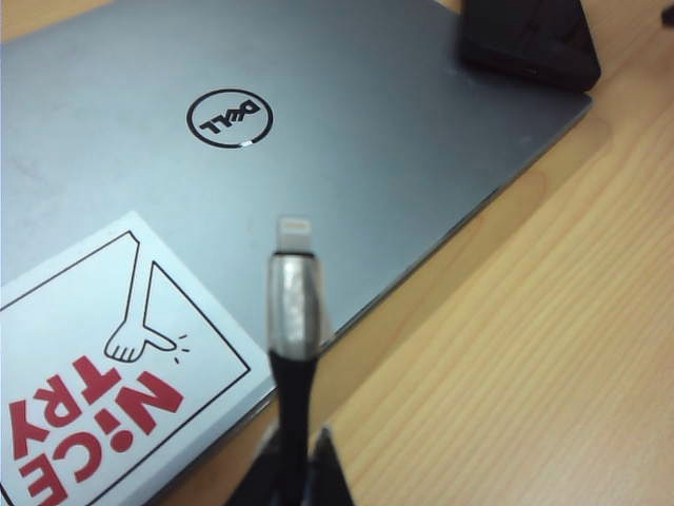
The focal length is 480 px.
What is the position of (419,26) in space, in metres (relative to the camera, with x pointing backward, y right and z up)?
(-0.284, 0.044, 0.134)

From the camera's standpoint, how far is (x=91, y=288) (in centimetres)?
17.7

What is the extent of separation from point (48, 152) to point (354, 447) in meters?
0.178

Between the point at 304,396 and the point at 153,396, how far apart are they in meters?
0.095

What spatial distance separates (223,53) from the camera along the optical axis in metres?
0.255

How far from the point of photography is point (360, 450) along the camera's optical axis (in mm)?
175

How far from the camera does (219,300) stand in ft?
0.589

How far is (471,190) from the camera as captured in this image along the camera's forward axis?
222 millimetres

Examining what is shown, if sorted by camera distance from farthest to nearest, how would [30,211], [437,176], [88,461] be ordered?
1. [437,176]
2. [30,211]
3. [88,461]

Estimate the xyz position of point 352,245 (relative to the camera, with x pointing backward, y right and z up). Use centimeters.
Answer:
(-19.9, 0.3, 0.4)

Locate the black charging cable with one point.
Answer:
(292,390)

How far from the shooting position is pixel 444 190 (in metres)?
0.220

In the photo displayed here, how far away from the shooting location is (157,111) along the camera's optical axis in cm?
22.8

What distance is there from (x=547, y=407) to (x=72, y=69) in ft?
0.877

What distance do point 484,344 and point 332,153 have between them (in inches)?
4.32

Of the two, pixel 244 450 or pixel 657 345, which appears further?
pixel 657 345

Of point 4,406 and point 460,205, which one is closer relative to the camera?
point 4,406

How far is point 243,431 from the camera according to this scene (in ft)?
0.564
